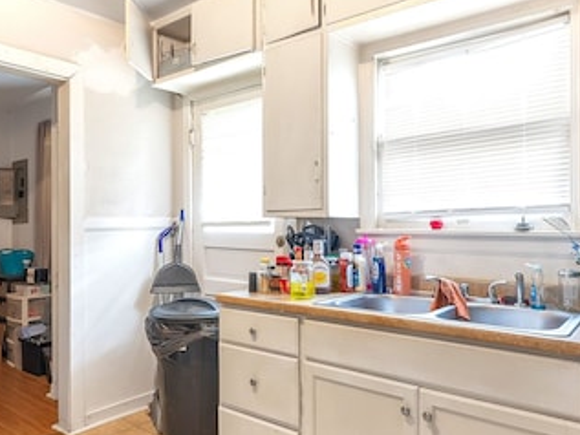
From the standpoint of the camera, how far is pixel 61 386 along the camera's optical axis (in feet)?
8.90

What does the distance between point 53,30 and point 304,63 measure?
152cm

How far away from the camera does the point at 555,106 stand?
6.60ft

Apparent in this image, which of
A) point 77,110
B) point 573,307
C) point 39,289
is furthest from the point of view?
point 39,289

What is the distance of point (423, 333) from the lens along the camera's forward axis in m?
1.61

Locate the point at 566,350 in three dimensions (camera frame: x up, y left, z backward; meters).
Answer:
(-0.37, -0.76, -1.36)

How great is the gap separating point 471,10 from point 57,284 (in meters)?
2.63

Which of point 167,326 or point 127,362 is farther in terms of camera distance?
point 127,362

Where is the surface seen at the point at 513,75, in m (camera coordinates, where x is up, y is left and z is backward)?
(0.61, -0.94, -2.10)

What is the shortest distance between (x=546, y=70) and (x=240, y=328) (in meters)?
1.69

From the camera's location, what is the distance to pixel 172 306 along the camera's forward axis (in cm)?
265

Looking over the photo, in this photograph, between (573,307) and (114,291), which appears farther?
(114,291)

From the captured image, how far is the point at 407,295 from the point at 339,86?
3.40ft

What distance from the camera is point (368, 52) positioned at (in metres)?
2.41

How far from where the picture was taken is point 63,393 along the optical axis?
8.85 feet

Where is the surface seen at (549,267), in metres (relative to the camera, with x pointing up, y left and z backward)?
(-0.20, -1.02, -1.96)

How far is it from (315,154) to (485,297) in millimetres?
977

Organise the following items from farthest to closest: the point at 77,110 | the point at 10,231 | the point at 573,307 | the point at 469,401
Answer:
the point at 10,231, the point at 77,110, the point at 573,307, the point at 469,401

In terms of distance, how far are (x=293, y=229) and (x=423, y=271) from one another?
2.43ft

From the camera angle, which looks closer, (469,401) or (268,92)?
(469,401)

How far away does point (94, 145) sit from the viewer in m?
2.79

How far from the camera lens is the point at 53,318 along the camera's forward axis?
280 cm

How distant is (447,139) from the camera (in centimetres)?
226
